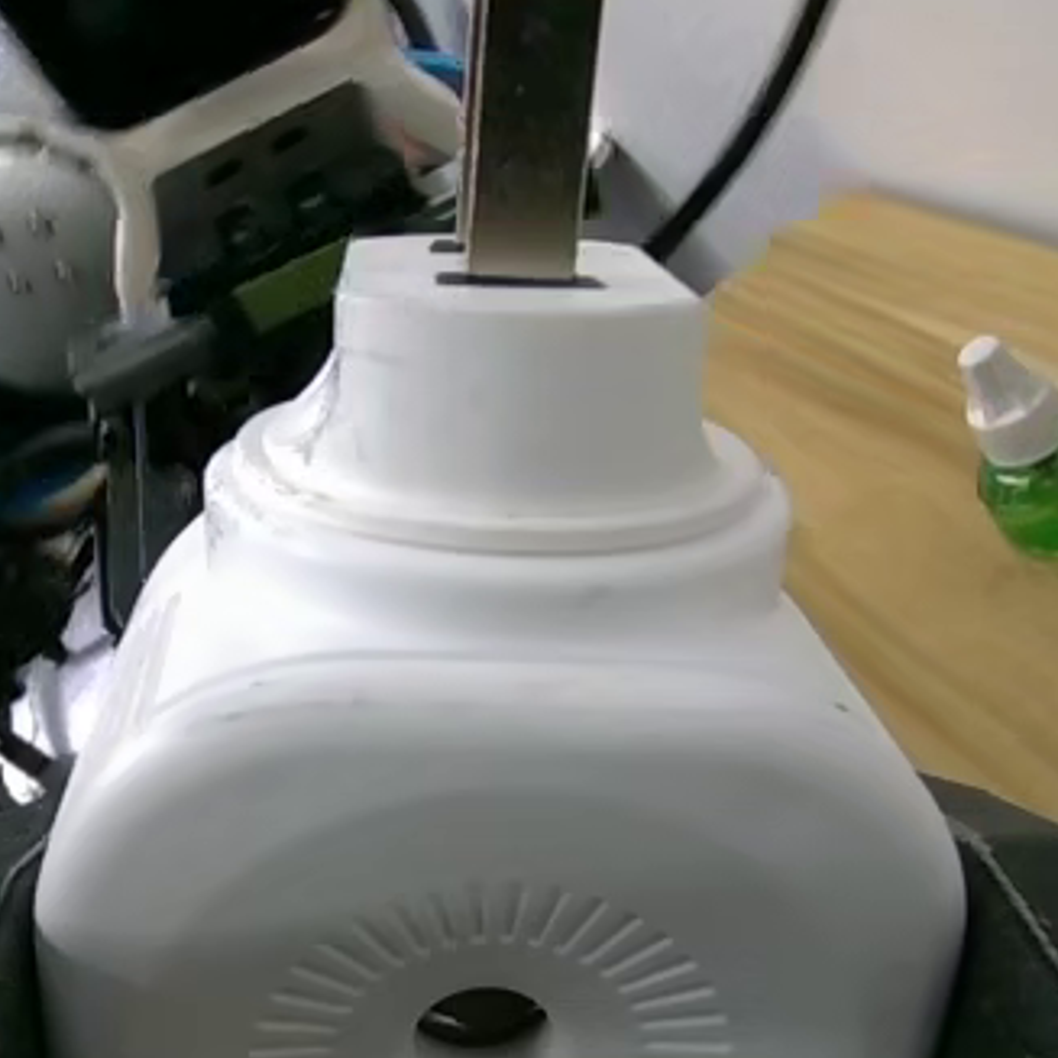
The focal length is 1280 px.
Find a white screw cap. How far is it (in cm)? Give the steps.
Position in the image: (1017, 418)
Edge pixels: (958, 359), (1049, 451)
Size in the image = sqrt((1049 - 958)^2 + (451 - 359)^2) = 129 px
True size: about 4.4 cm
Depth = focal length * true size / size in the image = 1280 * 4.4 / 129 = 43.7 cm
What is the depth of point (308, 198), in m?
0.18
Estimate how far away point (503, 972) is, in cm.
7.5
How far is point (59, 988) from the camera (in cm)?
7.5
